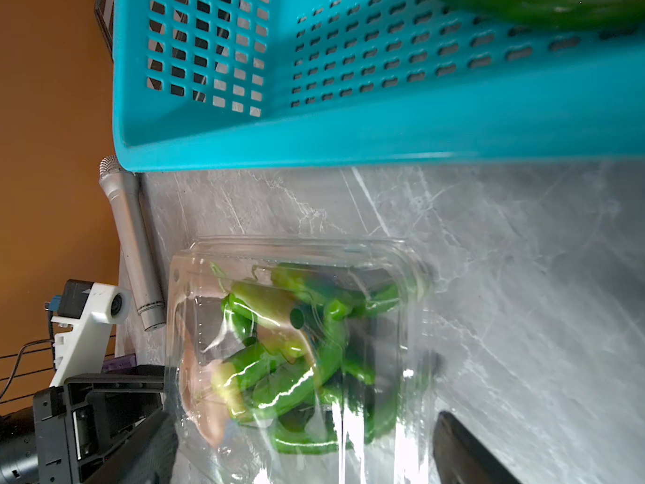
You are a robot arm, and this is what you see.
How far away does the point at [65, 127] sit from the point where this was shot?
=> It's roughly 45.2 cm from the lens.
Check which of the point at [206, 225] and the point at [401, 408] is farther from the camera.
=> I'd go with the point at [206, 225].
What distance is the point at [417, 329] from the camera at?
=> It's roughly 17.4 cm from the lens.
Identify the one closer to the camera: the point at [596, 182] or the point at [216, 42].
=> Going with the point at [596, 182].
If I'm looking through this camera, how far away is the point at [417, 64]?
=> It's 17.1 cm away.
